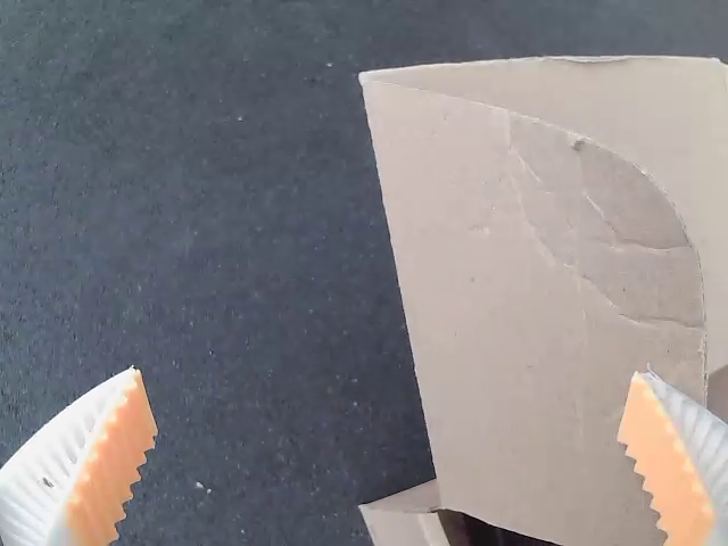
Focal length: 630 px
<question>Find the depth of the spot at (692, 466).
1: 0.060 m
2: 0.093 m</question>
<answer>2</answer>
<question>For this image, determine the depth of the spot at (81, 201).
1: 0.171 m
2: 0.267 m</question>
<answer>2</answer>
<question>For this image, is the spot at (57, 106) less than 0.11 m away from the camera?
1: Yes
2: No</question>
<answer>2</answer>
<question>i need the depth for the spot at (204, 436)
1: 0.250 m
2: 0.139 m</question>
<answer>1</answer>
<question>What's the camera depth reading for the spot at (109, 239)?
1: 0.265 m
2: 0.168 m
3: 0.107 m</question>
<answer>1</answer>
